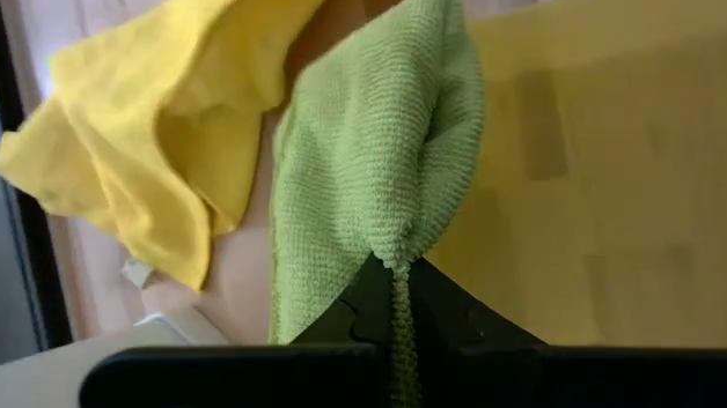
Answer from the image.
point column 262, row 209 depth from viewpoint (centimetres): 25.2
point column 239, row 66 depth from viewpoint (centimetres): 20.2
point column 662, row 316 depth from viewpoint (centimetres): 17.5
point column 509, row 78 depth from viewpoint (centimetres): 19.0
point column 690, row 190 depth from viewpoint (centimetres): 16.7
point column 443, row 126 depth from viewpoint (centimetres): 10.9
